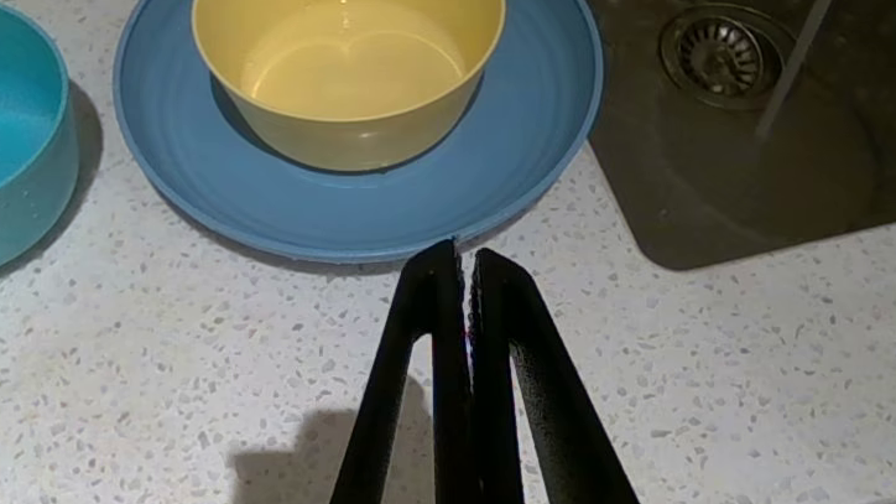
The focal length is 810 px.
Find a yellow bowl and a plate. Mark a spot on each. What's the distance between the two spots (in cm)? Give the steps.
Yellow bowl: at (347, 10), depth ~ 37.8 cm
Plate: at (297, 212), depth ~ 33.4 cm
Difference in the image plane ~ 10.2 cm
Depth difference = 37.8 - 33.4 = 4.4 cm
Distance = sqrt(difference in the image plane**2 + depth difference**2) = sqrt(10.2**2 + 4.4**2) = 11.1 cm
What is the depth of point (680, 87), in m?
0.635
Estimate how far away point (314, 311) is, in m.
0.323
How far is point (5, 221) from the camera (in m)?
0.298
